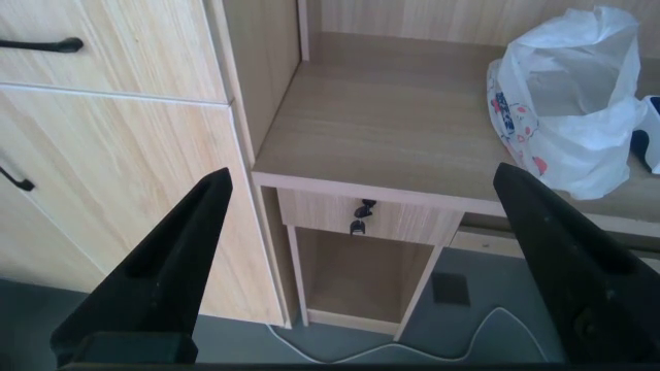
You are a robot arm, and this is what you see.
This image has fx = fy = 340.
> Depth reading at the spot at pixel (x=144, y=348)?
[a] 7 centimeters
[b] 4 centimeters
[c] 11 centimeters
a
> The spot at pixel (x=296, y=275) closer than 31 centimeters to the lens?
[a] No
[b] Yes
a
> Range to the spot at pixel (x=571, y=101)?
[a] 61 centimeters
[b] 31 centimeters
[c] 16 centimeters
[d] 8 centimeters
a
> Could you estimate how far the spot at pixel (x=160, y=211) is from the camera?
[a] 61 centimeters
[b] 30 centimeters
a
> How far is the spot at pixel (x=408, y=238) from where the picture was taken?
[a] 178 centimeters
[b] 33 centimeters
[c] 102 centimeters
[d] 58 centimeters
d
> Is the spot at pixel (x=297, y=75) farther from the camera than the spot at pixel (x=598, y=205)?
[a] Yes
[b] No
a
